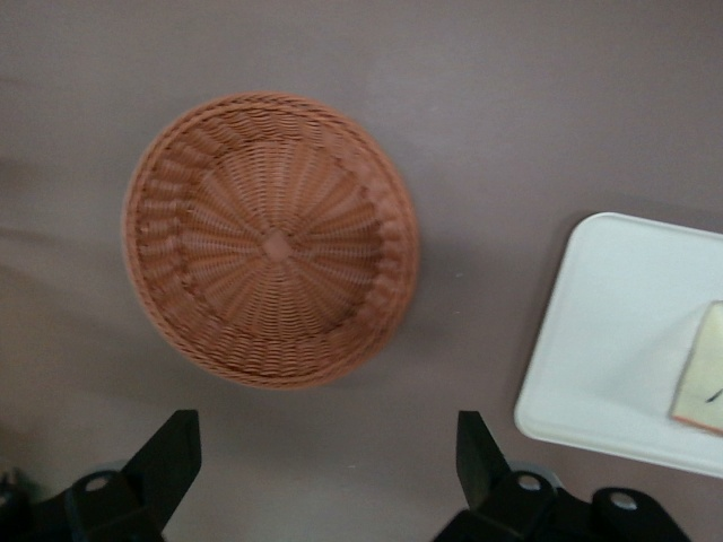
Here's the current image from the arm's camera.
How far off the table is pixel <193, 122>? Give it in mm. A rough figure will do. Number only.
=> 56
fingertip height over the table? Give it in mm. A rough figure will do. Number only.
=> 323
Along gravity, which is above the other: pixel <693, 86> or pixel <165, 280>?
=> pixel <165, 280>
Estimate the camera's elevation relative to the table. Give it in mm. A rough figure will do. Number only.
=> 468
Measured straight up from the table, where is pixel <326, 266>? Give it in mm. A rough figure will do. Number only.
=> 16
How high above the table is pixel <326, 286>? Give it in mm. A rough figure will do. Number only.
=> 17
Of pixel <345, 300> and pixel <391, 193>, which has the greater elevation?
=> pixel <391, 193>
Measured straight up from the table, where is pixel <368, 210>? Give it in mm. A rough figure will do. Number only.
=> 16
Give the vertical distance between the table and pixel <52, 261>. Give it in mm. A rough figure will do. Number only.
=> 0
